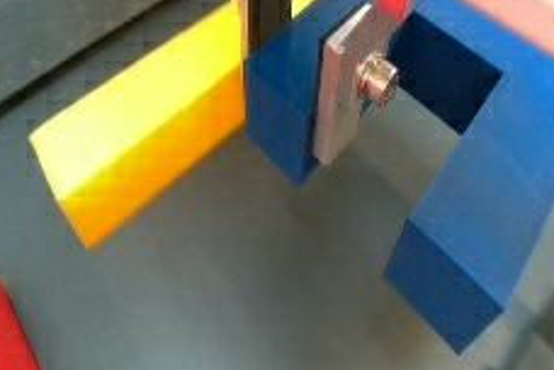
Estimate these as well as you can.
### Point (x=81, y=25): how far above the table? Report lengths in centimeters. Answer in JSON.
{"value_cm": 1.6}

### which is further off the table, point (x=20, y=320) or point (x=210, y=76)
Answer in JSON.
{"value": "point (x=210, y=76)"}

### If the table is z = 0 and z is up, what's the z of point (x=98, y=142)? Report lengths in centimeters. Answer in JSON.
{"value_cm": 3.7}

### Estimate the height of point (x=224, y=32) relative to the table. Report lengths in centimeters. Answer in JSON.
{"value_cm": 3.6}

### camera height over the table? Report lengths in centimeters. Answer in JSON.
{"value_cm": 18.2}

